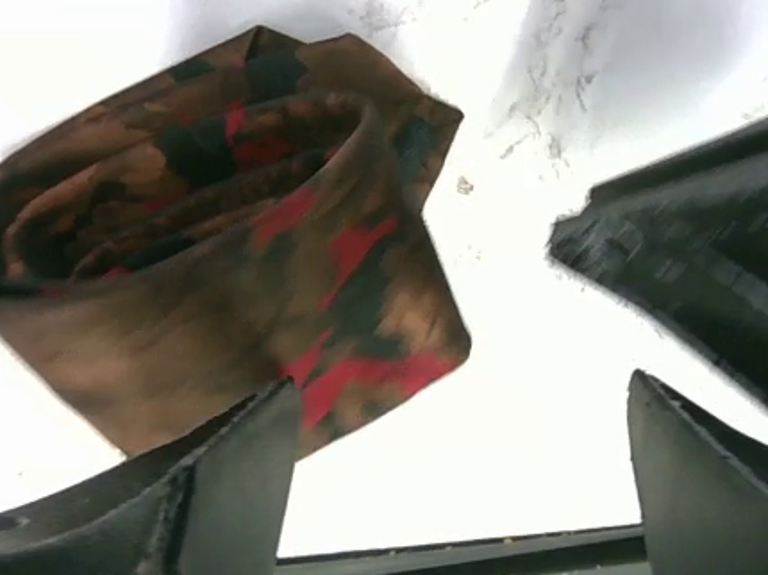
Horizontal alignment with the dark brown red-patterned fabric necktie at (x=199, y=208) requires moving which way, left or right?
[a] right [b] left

b

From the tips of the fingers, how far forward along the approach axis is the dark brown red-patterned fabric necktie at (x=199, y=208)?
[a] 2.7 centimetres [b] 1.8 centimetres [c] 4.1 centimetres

c

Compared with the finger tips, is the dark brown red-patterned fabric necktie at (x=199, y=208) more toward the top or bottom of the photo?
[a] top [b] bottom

a

